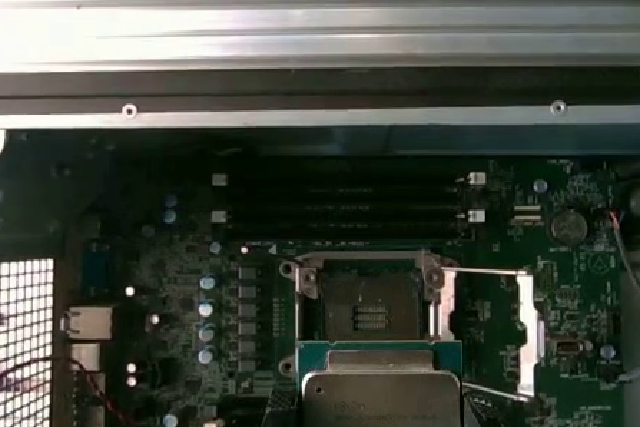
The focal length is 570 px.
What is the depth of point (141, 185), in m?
0.33
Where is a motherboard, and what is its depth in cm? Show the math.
Position in the image: (228, 262)
Opposite edges: (113, 311), (619, 319)
Span in the image = sqrt((619 - 113)**2 + (319 - 311)**2) = 506 px
Real span ~ 28.2 cm
Depth = focal length * real span / span in the image = 570 * 28.2 / 506 = 31.8 cm
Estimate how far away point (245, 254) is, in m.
0.33
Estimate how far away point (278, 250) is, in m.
0.33
